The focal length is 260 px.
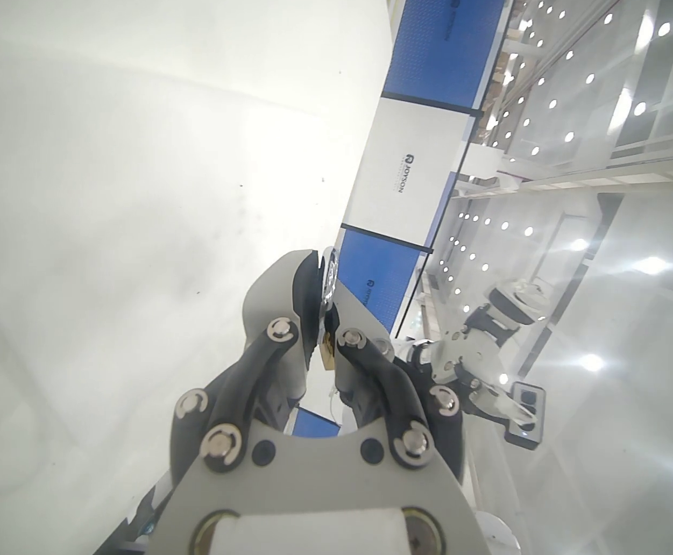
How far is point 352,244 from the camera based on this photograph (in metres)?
3.263

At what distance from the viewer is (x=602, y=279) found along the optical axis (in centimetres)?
382.5

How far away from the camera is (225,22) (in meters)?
0.130

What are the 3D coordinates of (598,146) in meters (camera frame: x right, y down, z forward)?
(4.119, -2.052, 3.790)

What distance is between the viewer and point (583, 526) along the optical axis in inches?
121.04

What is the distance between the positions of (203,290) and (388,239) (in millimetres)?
3028

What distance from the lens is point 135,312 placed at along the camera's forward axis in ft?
0.480

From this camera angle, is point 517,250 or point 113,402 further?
point 517,250

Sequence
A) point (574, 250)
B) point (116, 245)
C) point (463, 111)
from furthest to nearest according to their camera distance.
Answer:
point (574, 250), point (463, 111), point (116, 245)

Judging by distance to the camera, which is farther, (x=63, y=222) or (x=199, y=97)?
(x=199, y=97)

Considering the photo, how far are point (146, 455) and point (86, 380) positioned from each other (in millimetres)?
130

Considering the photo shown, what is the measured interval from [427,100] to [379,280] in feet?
6.559

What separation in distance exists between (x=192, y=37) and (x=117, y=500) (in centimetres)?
33.0

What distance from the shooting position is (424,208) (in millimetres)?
2879

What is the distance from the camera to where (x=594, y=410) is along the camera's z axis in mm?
3526

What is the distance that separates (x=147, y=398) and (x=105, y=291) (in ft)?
0.352

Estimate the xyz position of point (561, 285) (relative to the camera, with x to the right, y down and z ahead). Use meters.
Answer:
(3.901, 0.136, 4.387)

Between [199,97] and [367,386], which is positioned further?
[199,97]

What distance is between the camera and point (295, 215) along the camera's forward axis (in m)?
0.337

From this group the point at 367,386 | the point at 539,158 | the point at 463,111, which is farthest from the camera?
the point at 539,158

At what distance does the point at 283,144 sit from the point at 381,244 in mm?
2986

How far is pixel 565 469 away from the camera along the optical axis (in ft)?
11.830

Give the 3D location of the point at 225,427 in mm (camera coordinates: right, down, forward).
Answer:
(-27, 36, 60)
